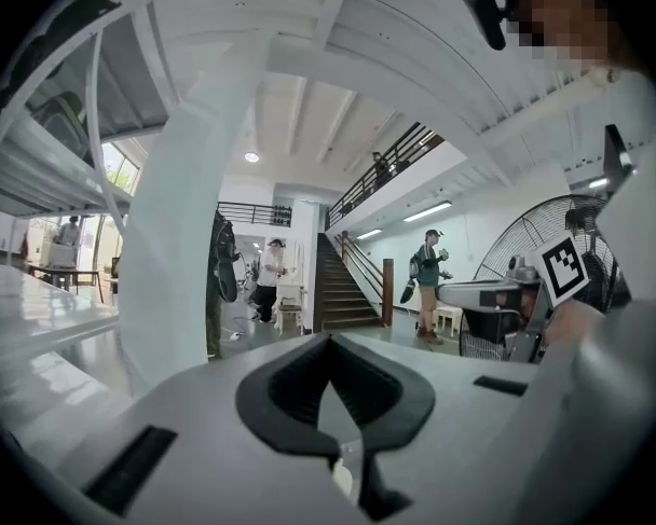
Question: Checking: how far is pixel (446, 229) from my camera right now?
a. 6.25 m
b. 2.92 m
Answer: b. 2.92 m

Question: The staircase at (340, 296) is less than 8 m from camera, true?
a. No
b. Yes
Answer: b. Yes

Question: Which of the two, pixel (299, 134) or pixel (205, 354), is further from the camera?
a. pixel (299, 134)
b. pixel (205, 354)
Answer: a. pixel (299, 134)

Question: How far apart, point to point, are pixel (313, 109) and the staircase at (340, 296)?
a. 8.03 m
b. 5.38 m
Answer: b. 5.38 m

Question: Report the depth value at pixel (264, 276).
a. 4.44 m
b. 2.75 m
Answer: b. 2.75 m

Question: Any idea how far pixel (299, 134) is from pixel (446, 229)?
a. 5.44 m
b. 11.91 m
Answer: a. 5.44 m

